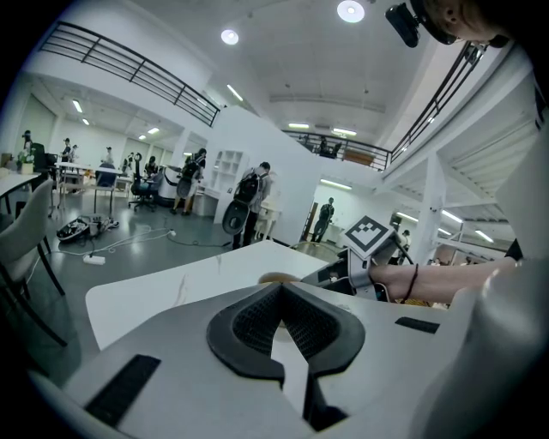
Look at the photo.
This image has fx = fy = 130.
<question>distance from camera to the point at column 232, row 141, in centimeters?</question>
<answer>About 332 centimeters.</answer>
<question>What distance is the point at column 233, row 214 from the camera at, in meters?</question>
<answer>About 1.70 meters.</answer>
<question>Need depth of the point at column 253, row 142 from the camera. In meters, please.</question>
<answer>About 3.11 meters.</answer>
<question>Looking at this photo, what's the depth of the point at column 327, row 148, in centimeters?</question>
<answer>About 431 centimeters.</answer>
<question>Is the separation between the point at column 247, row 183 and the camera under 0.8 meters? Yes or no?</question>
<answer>No.</answer>
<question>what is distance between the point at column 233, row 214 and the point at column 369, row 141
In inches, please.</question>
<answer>About 310 inches.</answer>
